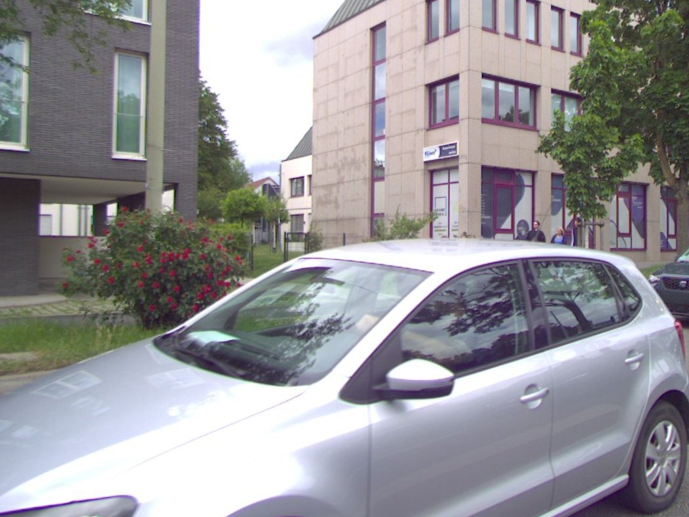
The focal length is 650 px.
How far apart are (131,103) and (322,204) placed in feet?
51.3

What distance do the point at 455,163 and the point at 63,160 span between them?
13388 mm

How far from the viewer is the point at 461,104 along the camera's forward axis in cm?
2329

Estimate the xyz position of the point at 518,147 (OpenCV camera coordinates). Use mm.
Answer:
(6692, -4066, 24357)

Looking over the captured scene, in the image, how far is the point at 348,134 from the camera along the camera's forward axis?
30.3m

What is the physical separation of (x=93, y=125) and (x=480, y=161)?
12.8 meters

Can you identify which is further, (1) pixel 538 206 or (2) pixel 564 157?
(1) pixel 538 206

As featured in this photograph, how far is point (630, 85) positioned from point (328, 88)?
1741 centimetres

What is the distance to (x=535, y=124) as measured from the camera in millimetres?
24992

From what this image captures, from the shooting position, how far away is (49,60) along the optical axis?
638 inches

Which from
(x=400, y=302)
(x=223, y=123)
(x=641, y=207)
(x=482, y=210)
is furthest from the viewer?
(x=223, y=123)

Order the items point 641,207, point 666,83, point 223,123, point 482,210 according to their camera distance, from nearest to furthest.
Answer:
point 666,83 < point 482,210 < point 641,207 < point 223,123

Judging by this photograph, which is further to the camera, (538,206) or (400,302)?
(538,206)

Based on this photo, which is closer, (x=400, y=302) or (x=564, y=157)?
(x=400, y=302)

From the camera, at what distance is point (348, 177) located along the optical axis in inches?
1194

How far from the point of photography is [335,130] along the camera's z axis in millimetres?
31378

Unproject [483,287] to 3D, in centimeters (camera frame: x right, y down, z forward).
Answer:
(72, 14, 331)

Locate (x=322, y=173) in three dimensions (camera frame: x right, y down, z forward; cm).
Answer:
(-100, -406, 3247)

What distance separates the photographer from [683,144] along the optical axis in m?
17.0

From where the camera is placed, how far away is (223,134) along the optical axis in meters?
61.0

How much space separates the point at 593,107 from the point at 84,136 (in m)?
12.2

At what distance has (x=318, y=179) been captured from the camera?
3289cm

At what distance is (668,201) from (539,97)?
32.2ft
